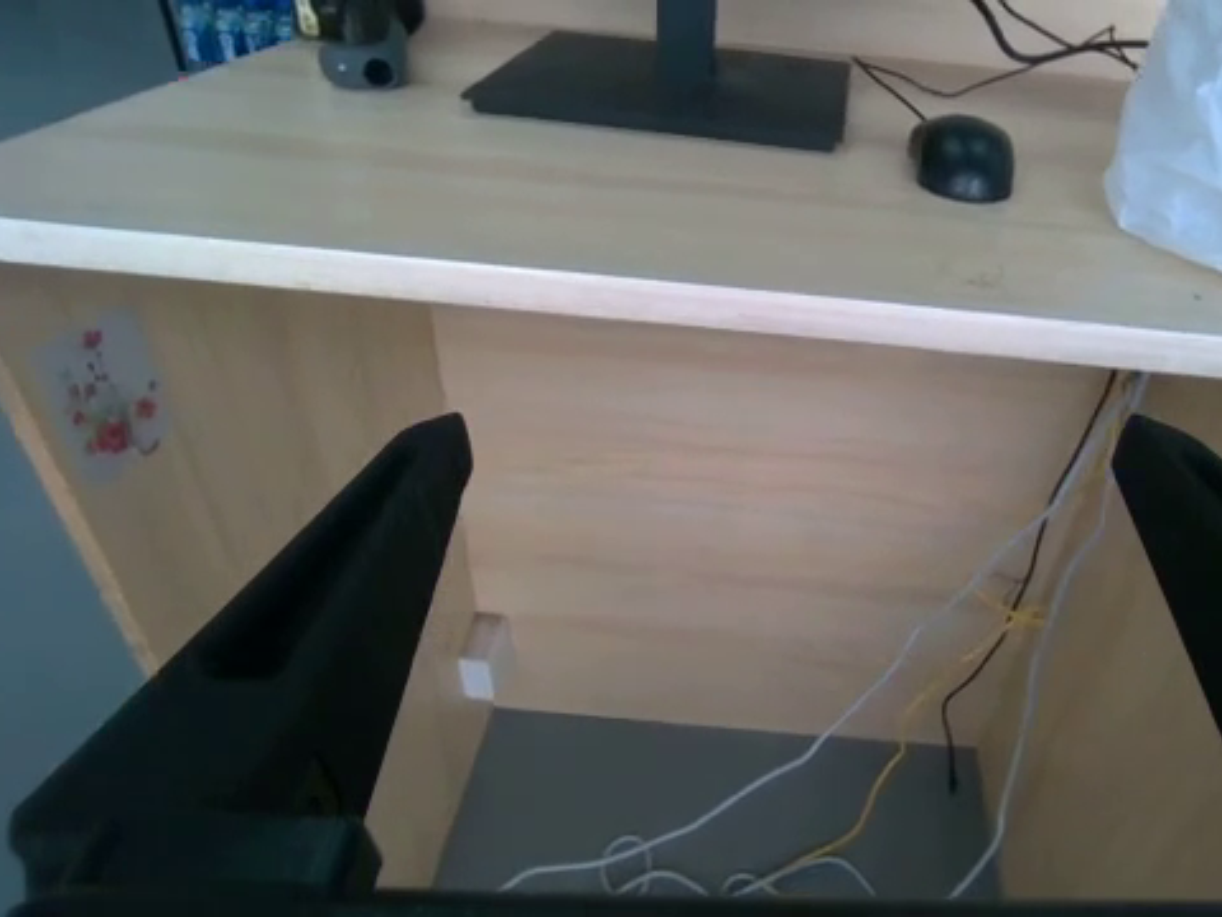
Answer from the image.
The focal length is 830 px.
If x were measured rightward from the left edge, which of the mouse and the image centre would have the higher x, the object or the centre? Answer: The object
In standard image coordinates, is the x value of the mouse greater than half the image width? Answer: Yes
